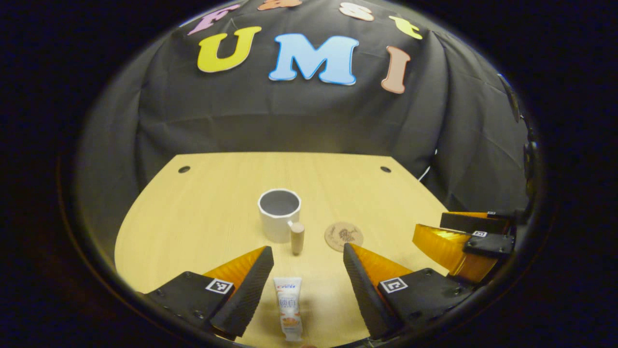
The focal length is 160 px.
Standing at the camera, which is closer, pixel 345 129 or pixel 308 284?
pixel 308 284

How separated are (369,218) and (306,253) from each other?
195mm

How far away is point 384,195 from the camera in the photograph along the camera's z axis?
45.8 cm

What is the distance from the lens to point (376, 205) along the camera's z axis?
415 mm

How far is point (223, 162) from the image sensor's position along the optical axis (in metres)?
0.518

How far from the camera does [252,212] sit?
0.341 metres

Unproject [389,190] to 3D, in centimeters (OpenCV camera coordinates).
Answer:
(28.2, 4.8, 49.0)

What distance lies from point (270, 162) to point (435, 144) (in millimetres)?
879

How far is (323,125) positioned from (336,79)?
248mm

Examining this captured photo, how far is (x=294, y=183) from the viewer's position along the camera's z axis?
460 millimetres

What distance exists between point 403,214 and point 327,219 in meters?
0.239

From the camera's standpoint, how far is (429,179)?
2.345 feet

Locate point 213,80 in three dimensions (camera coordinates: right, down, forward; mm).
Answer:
(-427, -490, 453)

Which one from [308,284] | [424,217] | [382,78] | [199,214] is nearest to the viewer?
[308,284]

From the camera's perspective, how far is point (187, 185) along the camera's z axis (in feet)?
1.222

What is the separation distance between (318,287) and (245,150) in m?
0.690

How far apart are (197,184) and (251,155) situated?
0.268 m

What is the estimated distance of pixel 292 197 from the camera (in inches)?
11.21

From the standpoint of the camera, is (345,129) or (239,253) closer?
(239,253)

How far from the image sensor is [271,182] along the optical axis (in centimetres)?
45.0

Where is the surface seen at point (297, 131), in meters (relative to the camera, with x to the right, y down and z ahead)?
(-0.050, -0.235, 0.655)

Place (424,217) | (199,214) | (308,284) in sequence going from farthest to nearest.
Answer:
(424,217), (199,214), (308,284)

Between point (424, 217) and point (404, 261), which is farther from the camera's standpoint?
point (424, 217)
